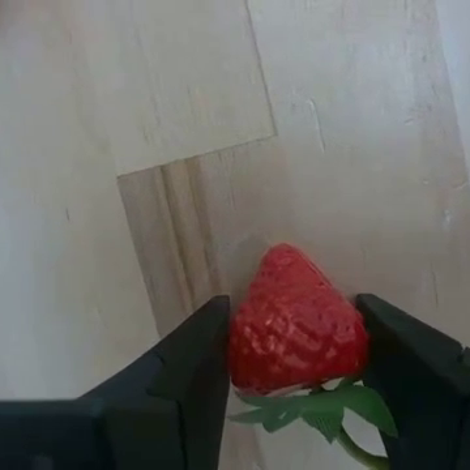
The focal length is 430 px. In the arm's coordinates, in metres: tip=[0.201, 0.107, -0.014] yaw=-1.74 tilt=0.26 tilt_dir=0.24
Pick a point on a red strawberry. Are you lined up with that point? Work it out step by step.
Red strawberry: pixel (298, 333)
Where the gripper would land: (293, 309)
Gap right in the image ≈ 0.001 m
Gap up in the image ≈ 0.001 m
Image right, in the arm's axes = (cos(yaw), sin(yaw)) = (cos(-1.74), sin(-1.74)) = (-0.168, -0.986)
Image up, in the arm's axes = (-sin(yaw), cos(yaw)) = (0.986, -0.168)
Move = gap right × image right + gap up × image up = 0.001 × (-0.168, -0.986) + 0.001 × (0.986, -0.168) = (0.001, -0.001) m
New position = tip + move = (0.201, 0.107) + (0.001, -0.001) = (0.202, 0.106) m
Length of the move = √(0.001² + (-0.001)²) = 0.001 m
Lined up (within 0.02 m)? 0.001 < 0.02, so yes
